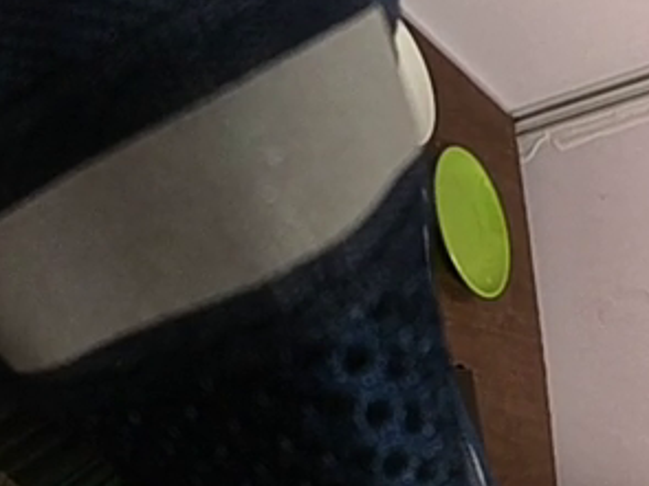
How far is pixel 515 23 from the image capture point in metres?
0.790

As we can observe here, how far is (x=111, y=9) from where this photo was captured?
0.060 m

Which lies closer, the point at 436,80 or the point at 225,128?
the point at 225,128

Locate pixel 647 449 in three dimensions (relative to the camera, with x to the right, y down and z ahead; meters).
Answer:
(0.372, 0.245, 0.781)

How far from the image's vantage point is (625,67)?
0.870 meters

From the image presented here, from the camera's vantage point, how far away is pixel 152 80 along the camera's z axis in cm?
6.1

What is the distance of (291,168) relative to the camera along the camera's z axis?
6.1cm

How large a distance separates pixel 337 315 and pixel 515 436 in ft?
2.301

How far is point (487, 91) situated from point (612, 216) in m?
0.229

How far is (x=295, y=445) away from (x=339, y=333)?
0.012m

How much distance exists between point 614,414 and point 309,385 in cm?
85.3

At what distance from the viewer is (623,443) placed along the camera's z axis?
0.802m

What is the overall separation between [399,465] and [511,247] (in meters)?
0.782

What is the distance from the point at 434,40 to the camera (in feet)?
2.658

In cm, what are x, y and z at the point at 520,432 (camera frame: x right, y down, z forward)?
(19.7, 19.4, 71.9)

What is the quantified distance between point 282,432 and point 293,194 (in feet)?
0.071

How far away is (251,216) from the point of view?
62 millimetres

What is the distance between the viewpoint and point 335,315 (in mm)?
63

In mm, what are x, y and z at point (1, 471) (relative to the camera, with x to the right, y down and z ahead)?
(-125, 87, 257)
